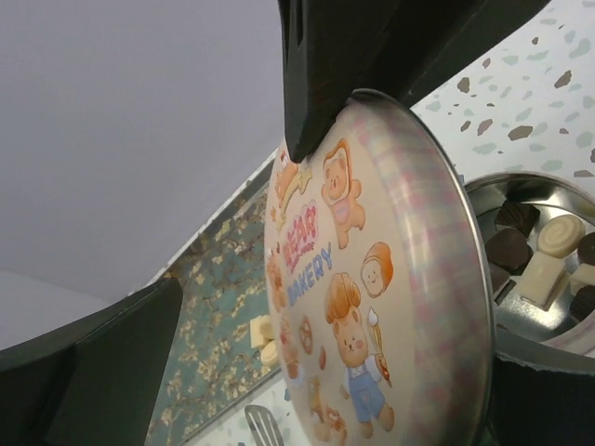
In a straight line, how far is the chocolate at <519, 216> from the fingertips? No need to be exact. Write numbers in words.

Twenty-four centimetres.

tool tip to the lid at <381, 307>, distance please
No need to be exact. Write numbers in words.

Seven centimetres.

